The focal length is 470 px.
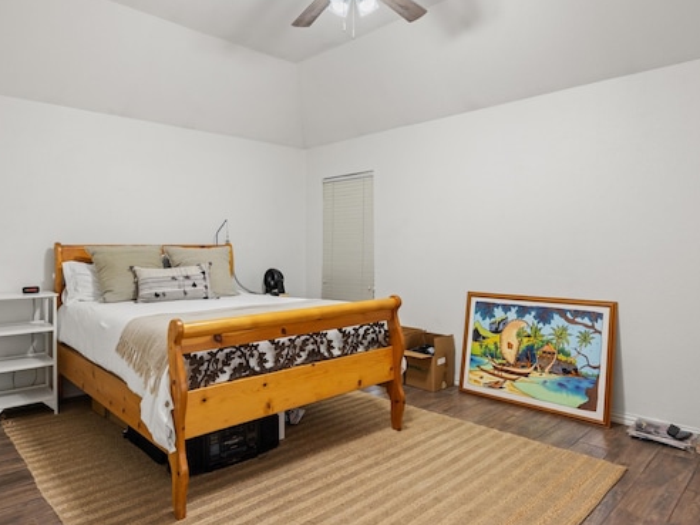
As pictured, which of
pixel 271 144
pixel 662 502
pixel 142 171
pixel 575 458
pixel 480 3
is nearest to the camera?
pixel 662 502

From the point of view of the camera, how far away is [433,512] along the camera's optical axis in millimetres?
2139

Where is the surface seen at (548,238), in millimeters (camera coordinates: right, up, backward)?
(1473, 183, -3610)

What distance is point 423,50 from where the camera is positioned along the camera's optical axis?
12.2ft

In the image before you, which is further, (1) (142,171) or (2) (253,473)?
(1) (142,171)

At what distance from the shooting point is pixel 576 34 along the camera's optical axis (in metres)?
3.11

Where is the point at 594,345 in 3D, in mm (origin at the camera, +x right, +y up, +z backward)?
(1654, -560, -3332)

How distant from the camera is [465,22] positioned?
3.37 m

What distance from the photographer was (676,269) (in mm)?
3059

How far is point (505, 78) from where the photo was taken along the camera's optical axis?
359cm

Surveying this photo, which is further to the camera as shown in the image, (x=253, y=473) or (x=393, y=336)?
(x=393, y=336)

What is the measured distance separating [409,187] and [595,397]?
7.45 feet

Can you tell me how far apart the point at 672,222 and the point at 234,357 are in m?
2.78

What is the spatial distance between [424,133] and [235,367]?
2925 mm

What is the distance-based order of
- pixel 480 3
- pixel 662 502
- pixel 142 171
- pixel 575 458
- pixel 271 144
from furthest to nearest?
pixel 271 144 → pixel 142 171 → pixel 480 3 → pixel 575 458 → pixel 662 502

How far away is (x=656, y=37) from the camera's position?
2.92m

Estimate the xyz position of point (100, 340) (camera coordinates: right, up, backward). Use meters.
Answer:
(-1.50, -0.47, -2.74)

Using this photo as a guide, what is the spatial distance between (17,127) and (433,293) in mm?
3607

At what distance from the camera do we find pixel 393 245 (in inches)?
181

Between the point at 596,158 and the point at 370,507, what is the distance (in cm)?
270

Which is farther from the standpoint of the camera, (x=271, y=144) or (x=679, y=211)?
(x=271, y=144)

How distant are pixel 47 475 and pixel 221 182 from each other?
3.00m

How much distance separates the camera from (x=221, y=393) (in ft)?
7.19
